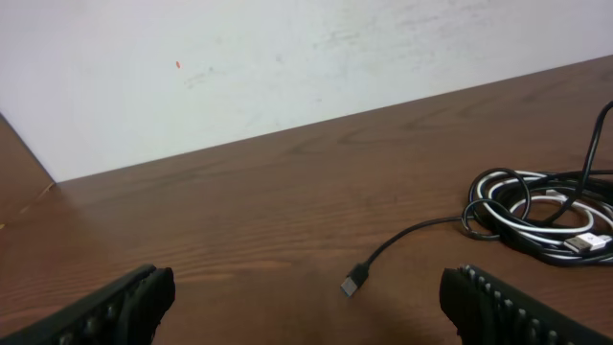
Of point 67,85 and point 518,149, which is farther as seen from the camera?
point 67,85

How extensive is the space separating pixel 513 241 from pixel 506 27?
0.448m

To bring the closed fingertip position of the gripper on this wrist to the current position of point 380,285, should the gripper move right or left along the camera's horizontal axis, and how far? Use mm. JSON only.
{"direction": "right", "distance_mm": 65}

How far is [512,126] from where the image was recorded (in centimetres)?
44.5

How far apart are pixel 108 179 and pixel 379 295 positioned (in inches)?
22.41

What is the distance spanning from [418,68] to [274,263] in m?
0.442

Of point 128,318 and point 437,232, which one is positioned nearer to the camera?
point 128,318

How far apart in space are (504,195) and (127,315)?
1.094 feet

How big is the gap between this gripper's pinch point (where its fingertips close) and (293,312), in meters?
0.199

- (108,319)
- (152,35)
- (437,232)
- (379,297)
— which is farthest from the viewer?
(152,35)

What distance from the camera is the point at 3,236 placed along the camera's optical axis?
50.6 cm

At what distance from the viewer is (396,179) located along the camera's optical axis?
15.78 inches

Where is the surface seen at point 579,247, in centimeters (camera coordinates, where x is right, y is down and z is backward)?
(21.0, 5.8, -23.9)

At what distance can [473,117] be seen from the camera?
1.620 ft

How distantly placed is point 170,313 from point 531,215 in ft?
1.206

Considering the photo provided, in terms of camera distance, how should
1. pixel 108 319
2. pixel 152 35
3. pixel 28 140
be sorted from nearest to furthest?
pixel 108 319 → pixel 152 35 → pixel 28 140

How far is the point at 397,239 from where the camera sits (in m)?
0.317

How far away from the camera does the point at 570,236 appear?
24.9cm

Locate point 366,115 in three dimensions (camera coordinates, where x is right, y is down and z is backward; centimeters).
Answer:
(10.8, -10.8, -58.7)

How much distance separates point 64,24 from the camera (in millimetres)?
503

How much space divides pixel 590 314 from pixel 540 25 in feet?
1.732

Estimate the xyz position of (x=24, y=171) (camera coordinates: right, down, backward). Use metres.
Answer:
(-0.548, -0.003, -0.593)

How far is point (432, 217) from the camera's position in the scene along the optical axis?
333 mm

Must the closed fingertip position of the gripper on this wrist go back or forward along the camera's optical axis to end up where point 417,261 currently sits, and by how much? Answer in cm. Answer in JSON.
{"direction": "forward", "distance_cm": 19.5}

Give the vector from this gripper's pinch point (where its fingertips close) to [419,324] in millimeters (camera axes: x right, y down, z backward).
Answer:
(87, 84, -145)

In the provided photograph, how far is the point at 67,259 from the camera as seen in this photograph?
41.3cm
